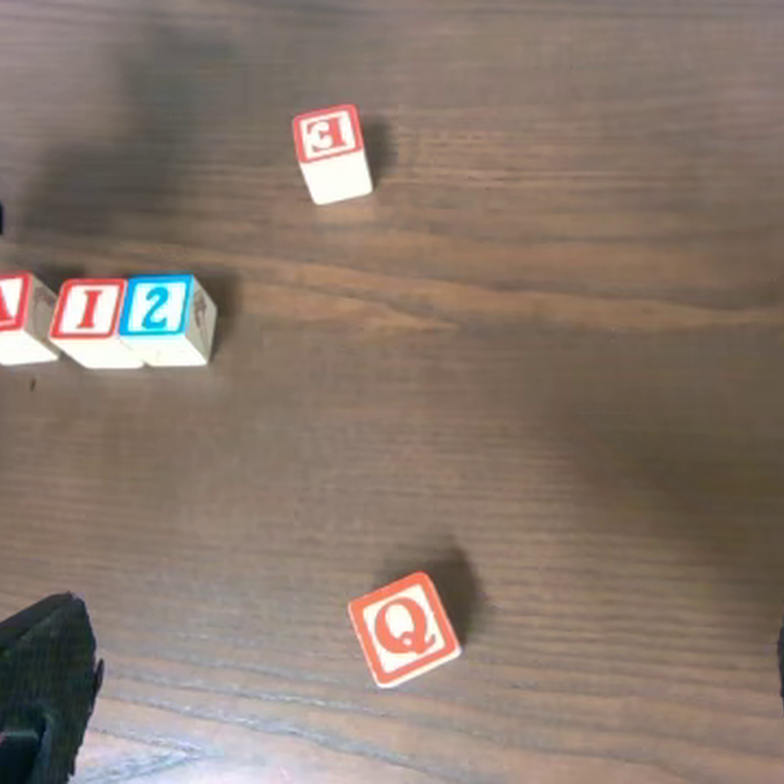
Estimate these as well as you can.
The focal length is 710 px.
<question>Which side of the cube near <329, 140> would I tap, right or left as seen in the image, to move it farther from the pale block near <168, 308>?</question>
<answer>Left</answer>
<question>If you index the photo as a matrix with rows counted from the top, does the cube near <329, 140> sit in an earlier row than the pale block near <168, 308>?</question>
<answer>Yes</answer>
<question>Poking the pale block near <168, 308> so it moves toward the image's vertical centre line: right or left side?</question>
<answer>Left</answer>
